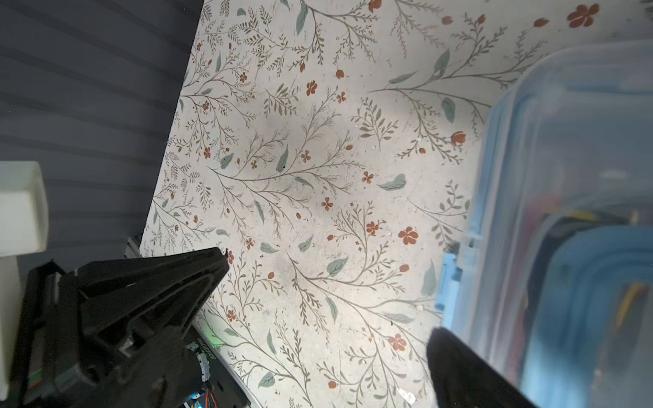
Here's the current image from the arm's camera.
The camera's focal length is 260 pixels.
(1) How far is the point at (154, 277) from me, looking through this camera (millimetres)?
Solution: ~151mm
(2) Estimate the distance that separates the point at (238, 128) and the point at (168, 26). Use millimetres.
Solution: ~254mm
(3) Work out how far the point at (161, 123) is from the camera's viewpoint. Use millimetres.
Solution: ~489mm
(4) What's the distance from my viewpoint to the point at (168, 26) (millimetres)?
Solution: ~436mm
(5) Next: depth of the point at (238, 128) minus depth of the point at (372, 143). Use millimetres.
Solution: ~99mm
(6) whats closer to the camera the point at (145, 116) or the point at (317, 36)
Solution: the point at (317, 36)
(7) How far do you reckon the point at (154, 277) is from the point at (161, 123) (millimetres)?
Solution: ~451mm
